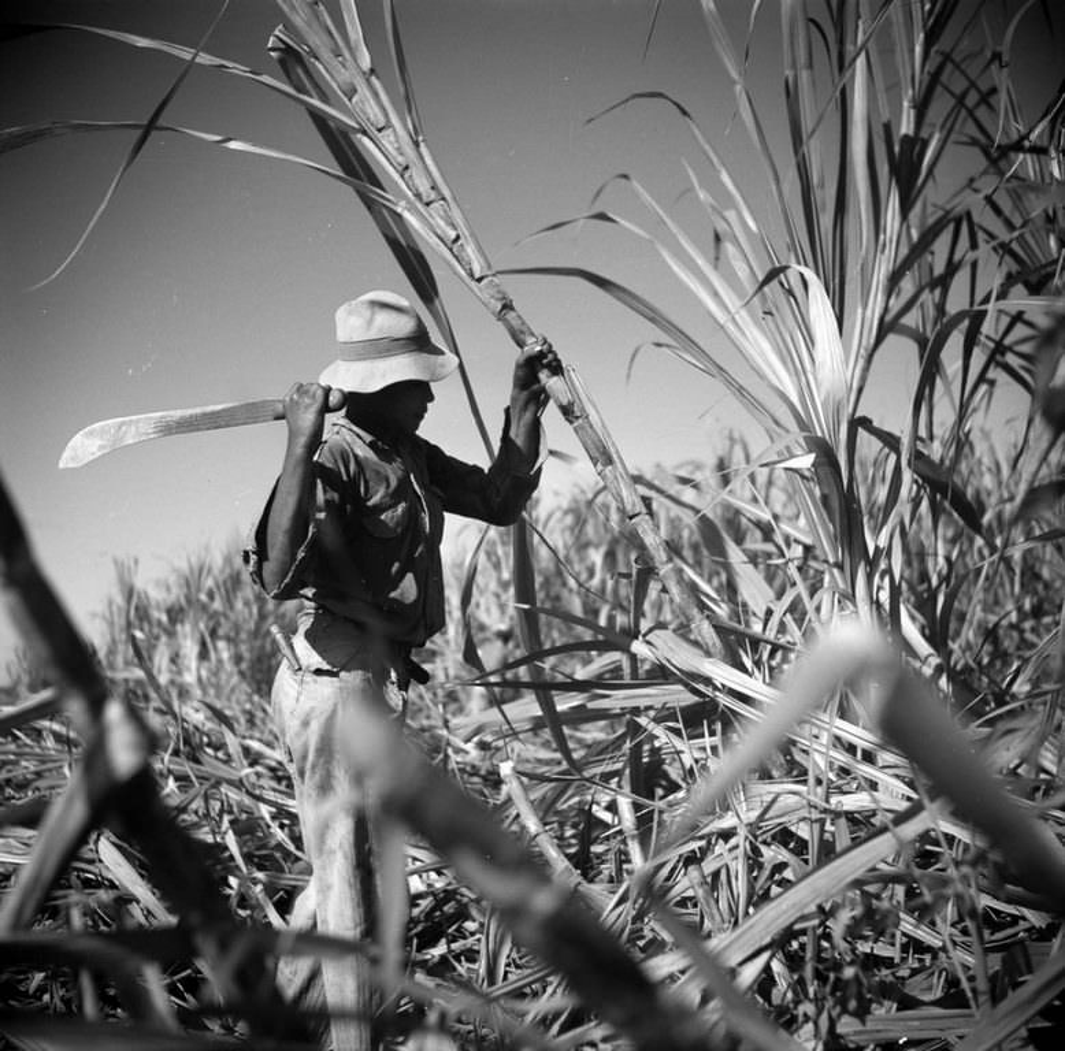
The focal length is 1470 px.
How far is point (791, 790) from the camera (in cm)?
289.6
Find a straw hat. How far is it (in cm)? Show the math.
Pixel: (383, 345)
Edge pixels: (337, 342), (457, 359)
Apparent span = √((457 - 337)² + (359 - 342)²) = 121 px
Physical span ≈ 25.3 cm
Depth = focal length × physical span / apparent span = 1470 × 25.3 / 121 = 307.4 cm
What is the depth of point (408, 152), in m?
3.049
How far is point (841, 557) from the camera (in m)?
3.042
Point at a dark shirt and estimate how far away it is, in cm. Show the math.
Pixel: (389, 526)
Edge pixels: (271, 597), (515, 446)
Apparent span = √((515 - 271)² + (597 - 446)²) = 287 px
Physical span ≈ 59.8 cm
Depth = focal length × physical span / apparent span = 1470 × 59.8 / 287 = 306.3 cm
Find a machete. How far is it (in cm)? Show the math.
Pixel: (166, 426)
Edge pixels: (65, 450), (281, 404)
Apparent span = √((281 - 65)² + (450 - 404)²) = 221 px
Physical span ≈ 42.3 cm
Depth = focal length × physical span / apparent span = 1470 × 42.3 / 221 = 281.4 cm
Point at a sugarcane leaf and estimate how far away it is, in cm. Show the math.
Pixel: (374, 205)
Edge pixels: (284, 33), (489, 448)
Apparent span = √((489 - 284)² + (448 - 33)²) = 463 px
Physical span ≈ 98.6 cm
Depth = focal length × physical span / apparent span = 1470 × 98.6 / 463 = 313.0 cm
